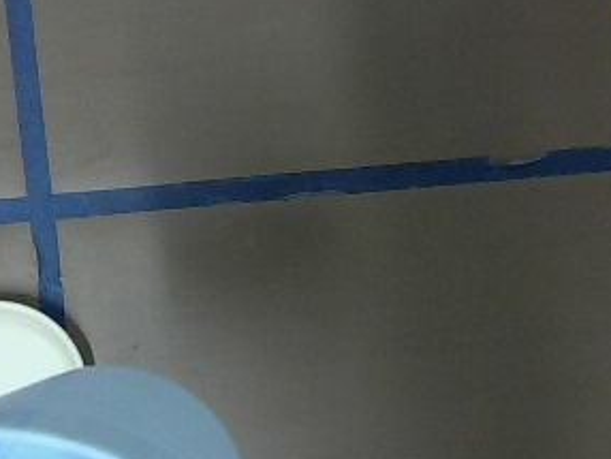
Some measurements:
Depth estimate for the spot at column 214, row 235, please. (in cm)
Depth: 36.8 centimeters.
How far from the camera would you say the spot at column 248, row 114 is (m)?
It's about 0.367 meters away.
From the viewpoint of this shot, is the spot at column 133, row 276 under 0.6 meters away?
yes
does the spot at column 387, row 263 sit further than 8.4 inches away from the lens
yes
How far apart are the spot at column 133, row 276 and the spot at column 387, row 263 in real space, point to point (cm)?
roughly 9.5 centimeters
